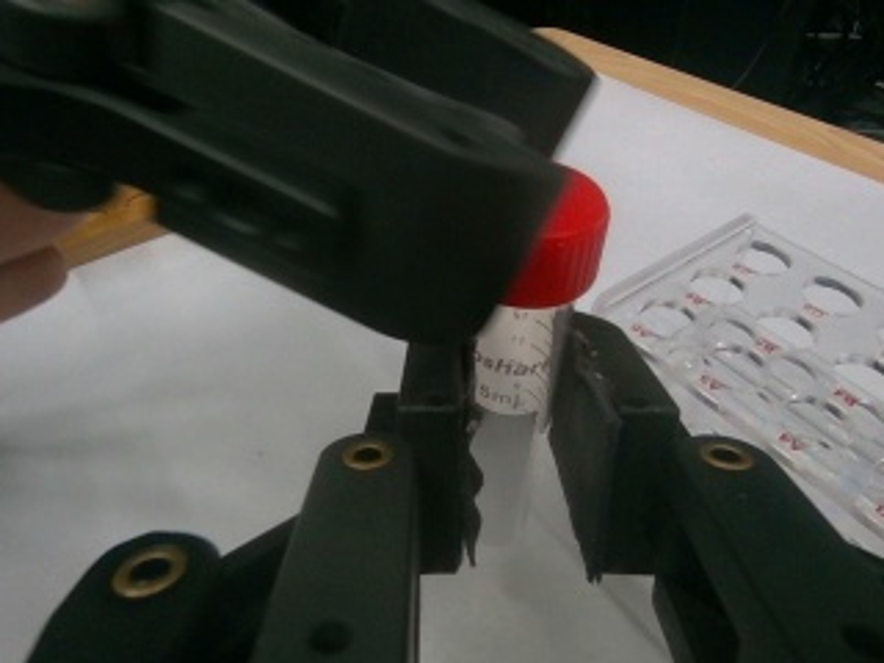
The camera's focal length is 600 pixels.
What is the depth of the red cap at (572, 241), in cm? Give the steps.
Real size ≈ 1.6 cm
Opposite edges: (540, 309), (599, 187)
Size in pixels = √((599 - 540)² + (309 - 187)²) = 136 px
Distance = focal length · real size / size in pixels = 600 · 1.6 / 136 = 7.1 cm
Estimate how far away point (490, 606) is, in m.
0.19
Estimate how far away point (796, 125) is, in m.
0.46
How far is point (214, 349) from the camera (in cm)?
27.7
